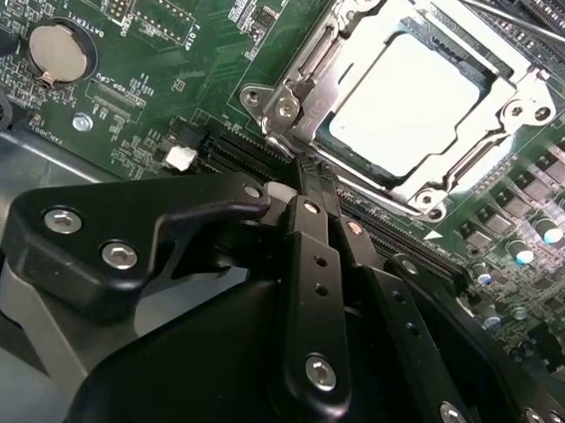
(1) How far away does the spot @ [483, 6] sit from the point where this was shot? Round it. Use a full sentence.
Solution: The camera is separated from the spot @ [483, 6] by 0.13 m.
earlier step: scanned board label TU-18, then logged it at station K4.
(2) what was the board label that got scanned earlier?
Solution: the scanned board label was TU-18.
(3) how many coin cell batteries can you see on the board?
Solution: there's just one coin cell battery.
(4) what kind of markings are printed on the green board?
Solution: small white lettering and outlines
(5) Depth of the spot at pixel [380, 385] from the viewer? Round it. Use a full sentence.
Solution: Along the camera's viewing axis, the spot at pixel [380, 385] is 0.08 m out.
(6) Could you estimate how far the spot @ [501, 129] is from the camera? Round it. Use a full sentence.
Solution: The depth of the spot @ [501, 129] is 0.15 m.
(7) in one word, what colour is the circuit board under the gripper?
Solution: green
